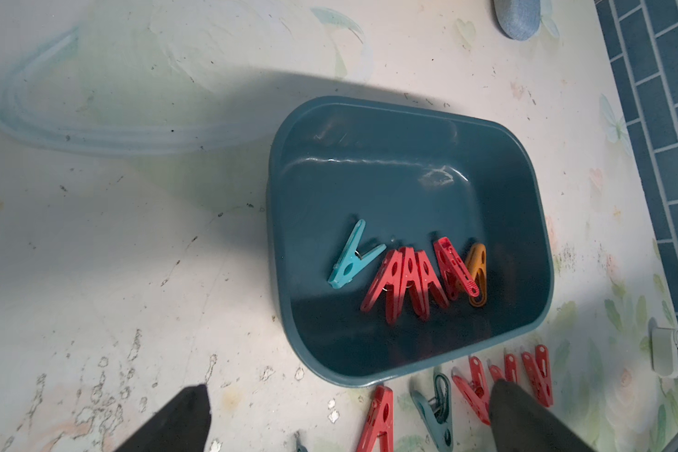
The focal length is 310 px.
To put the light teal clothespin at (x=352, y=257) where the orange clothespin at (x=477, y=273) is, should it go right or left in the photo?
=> Right.
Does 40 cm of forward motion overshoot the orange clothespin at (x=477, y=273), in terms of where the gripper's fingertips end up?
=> Yes.
